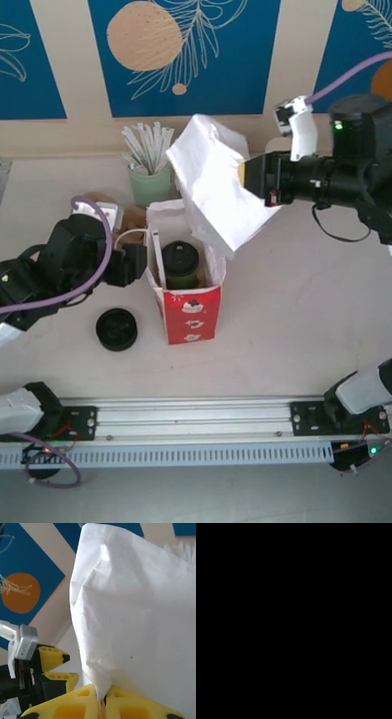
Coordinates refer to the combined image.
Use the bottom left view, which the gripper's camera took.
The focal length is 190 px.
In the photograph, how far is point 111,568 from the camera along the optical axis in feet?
0.343

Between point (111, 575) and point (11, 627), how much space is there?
0.223 meters

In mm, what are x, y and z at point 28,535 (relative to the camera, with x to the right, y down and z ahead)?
(-257, -318, 698)

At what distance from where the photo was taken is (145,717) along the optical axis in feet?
0.224

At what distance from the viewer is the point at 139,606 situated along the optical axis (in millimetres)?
114

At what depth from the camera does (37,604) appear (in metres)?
0.804

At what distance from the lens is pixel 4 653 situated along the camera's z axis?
763 mm

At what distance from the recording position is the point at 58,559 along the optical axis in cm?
81.3

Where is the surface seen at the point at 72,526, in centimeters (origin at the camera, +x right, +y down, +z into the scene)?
(-11.0, -41.1, 81.3)

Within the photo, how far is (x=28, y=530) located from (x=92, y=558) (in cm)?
70.3

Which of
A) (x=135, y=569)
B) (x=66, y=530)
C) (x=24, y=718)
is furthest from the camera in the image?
(x=66, y=530)

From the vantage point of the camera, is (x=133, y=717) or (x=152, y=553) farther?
(x=152, y=553)

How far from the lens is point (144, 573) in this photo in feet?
0.387

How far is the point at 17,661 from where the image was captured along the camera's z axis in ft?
0.950

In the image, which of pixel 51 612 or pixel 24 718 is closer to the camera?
pixel 24 718

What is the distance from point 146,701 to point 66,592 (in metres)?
0.859
